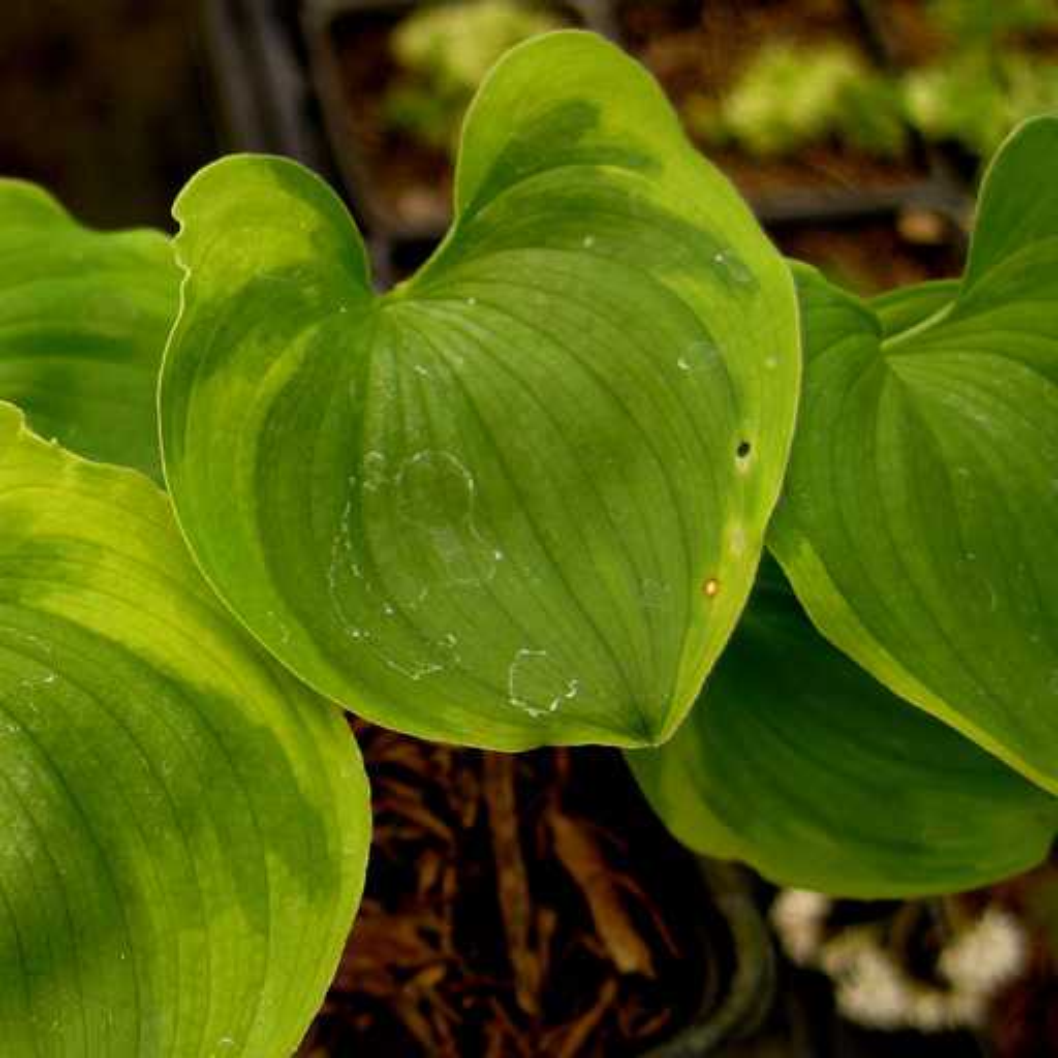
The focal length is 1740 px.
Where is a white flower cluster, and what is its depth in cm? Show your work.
Location: (885, 974)
Edges: (782, 943), (1013, 978)
Size in pixels = √((1013 − 782)² + (978 − 943)²) = 234 px
Physical size ≈ 4.6 cm
Depth = focal length × physical size ÷ size in pixels = 1740 × 4.6 ÷ 234 = 34.2 cm
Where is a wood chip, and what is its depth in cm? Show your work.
Location: (511, 879)
Edges: (494, 753), (532, 1015)
Size in pixels = √((532 − 494)² + (1015 − 753)²) = 265 px
Physical size ≈ 4.7 cm
Depth = focal length × physical size ÷ size in pixels = 1740 × 4.7 ÷ 265 = 30.9 cm
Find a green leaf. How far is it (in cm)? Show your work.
Location: (490, 418)
Edges: (354, 709), (645, 77)
Size in pixels = √((645 − 354)² + (709 − 77)²) = 696 px
Physical size ≈ 9.5 cm
Depth = focal length × physical size ÷ size in pixels = 1740 × 9.5 ÷ 696 = 23.8 cm
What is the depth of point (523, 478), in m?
0.237
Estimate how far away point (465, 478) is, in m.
0.237
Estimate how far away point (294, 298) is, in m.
0.246
